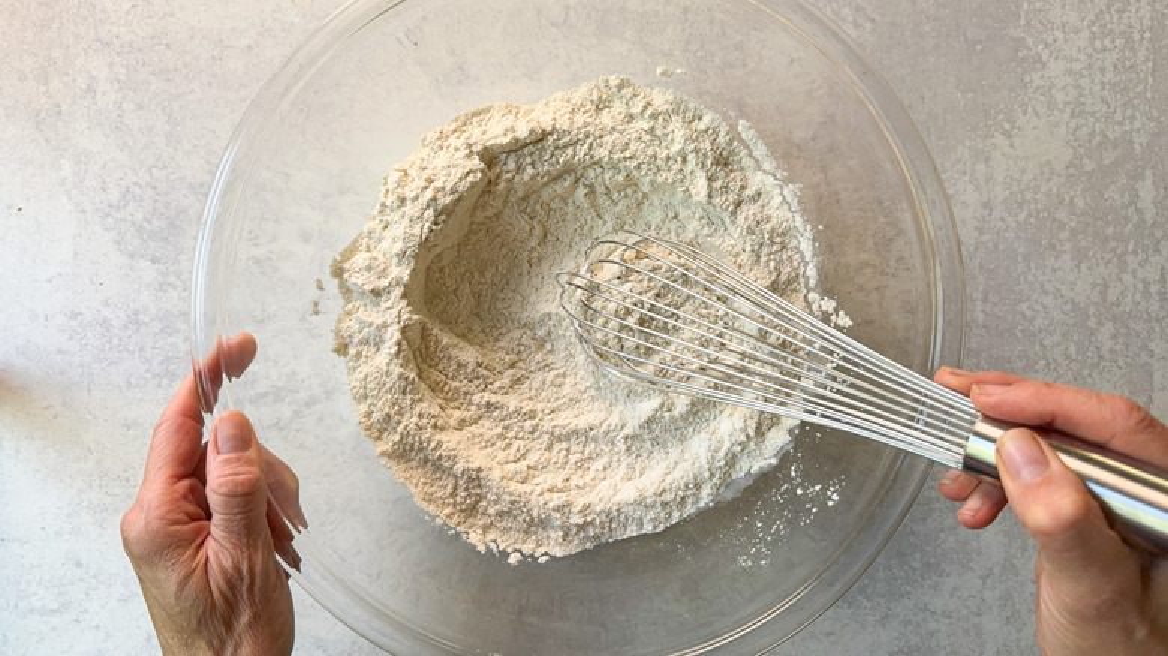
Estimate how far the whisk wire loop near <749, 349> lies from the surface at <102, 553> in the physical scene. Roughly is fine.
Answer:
26 cm
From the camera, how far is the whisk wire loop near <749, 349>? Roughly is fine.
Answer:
28 cm
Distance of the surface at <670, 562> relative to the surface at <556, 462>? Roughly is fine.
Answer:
5 cm
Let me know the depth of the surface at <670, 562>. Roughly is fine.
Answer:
30 cm
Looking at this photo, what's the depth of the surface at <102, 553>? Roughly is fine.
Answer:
32 cm
